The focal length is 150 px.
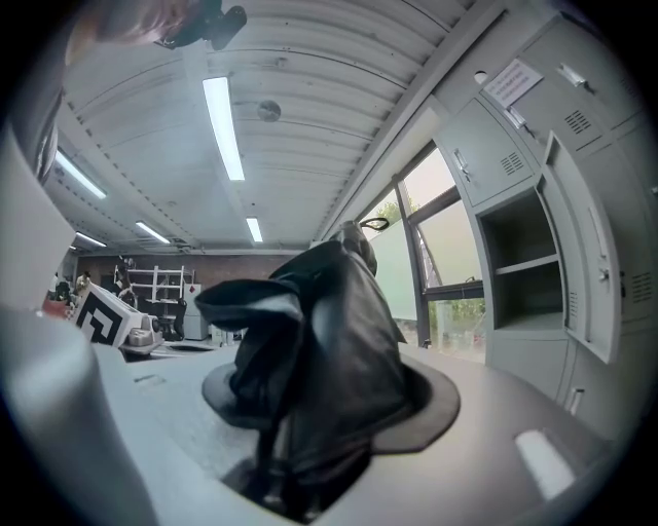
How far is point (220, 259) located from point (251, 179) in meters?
2.991

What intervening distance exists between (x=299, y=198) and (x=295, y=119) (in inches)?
58.62

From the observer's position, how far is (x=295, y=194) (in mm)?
2624

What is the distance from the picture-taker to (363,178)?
2034 millimetres

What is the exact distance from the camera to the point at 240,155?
1.324 metres

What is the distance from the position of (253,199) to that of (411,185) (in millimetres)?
2613

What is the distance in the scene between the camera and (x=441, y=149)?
0.534 metres

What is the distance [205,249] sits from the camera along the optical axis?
382.1 centimetres

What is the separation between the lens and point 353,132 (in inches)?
59.55

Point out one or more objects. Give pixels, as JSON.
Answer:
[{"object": "open locker", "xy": [524, 276]}, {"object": "umbrella", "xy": [319, 359]}]

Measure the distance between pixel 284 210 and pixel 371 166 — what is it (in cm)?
192.9

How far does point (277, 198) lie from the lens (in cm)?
266.7

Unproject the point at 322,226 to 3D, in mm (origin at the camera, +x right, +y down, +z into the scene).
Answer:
(-184, -895, 3809)

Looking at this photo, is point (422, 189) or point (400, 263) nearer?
point (422, 189)

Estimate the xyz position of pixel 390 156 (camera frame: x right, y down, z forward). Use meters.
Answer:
(0.696, -1.220, 1.523)

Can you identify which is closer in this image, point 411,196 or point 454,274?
point 454,274

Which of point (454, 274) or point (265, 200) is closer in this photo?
point (454, 274)

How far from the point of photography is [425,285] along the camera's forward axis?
1.442m
